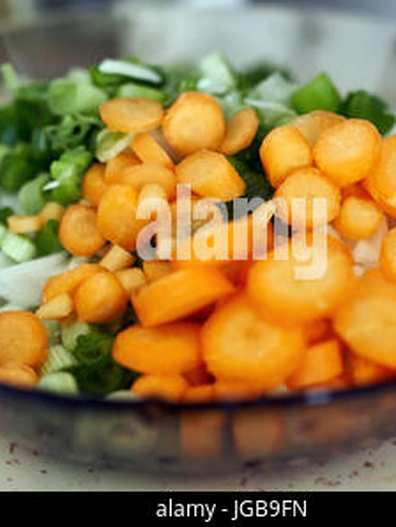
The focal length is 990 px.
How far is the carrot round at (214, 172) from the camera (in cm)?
30.2
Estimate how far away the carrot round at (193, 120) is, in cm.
31.6
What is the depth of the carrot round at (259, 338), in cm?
25.8
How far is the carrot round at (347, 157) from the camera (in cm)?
29.1
